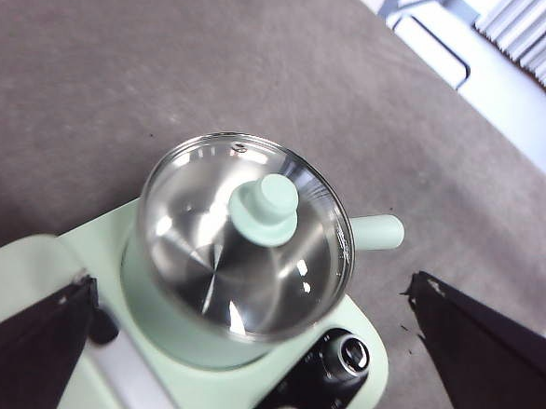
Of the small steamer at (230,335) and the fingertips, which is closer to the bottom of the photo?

the small steamer at (230,335)

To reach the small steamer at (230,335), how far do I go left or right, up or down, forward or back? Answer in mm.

left 15, down 99 and forward 98

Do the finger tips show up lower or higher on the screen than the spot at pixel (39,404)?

higher

